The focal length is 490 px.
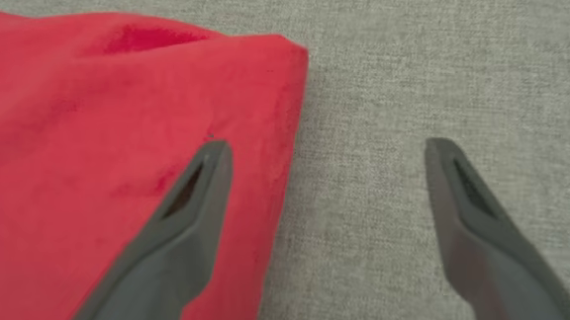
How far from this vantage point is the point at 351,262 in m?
0.157

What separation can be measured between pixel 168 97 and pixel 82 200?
38 millimetres

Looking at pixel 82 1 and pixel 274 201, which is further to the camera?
pixel 82 1

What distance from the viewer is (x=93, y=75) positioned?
0.492ft

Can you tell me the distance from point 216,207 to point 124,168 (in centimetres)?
5.9

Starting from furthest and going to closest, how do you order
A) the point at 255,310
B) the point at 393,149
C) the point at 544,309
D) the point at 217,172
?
the point at 393,149
the point at 255,310
the point at 217,172
the point at 544,309

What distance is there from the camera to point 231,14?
8.00 inches

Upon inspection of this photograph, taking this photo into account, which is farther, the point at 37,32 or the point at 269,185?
the point at 37,32

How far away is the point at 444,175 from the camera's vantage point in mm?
96

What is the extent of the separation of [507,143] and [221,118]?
9.3 centimetres

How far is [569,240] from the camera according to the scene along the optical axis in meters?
0.144

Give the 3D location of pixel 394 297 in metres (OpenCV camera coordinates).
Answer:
(0.033, 0.041, 0.150)

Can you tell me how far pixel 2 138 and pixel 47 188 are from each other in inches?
0.92

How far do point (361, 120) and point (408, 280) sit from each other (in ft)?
0.183

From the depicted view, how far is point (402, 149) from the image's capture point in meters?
0.165

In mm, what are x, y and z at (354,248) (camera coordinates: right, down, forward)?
(22, 28, 158)

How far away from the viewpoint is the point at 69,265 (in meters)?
0.140

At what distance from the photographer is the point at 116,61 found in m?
0.150

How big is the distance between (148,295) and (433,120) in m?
0.121

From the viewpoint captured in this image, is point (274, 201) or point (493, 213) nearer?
point (493, 213)

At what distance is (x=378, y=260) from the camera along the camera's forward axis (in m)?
0.155

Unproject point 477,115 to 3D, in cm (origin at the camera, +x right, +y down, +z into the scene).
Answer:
(6.6, -1.5, 16.3)

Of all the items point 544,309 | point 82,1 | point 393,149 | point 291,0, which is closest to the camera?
point 544,309
